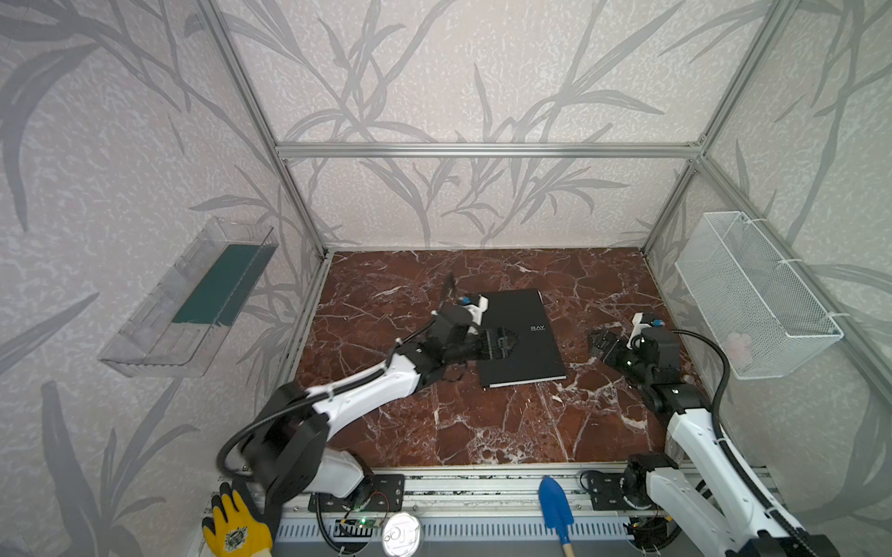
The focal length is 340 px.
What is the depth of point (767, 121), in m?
0.78
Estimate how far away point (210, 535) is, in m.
0.69
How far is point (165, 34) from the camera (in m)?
0.64
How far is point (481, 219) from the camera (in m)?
1.19
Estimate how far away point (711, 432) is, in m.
0.52
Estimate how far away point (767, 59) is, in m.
0.77
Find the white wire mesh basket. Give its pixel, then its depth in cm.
(773, 334), 62.0 cm
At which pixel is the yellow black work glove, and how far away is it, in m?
(236, 526), 0.692 m
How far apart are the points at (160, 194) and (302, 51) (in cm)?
44.4
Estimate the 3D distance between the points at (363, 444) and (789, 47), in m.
1.30
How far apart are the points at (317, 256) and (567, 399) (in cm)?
97.0
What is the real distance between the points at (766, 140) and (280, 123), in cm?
119.8
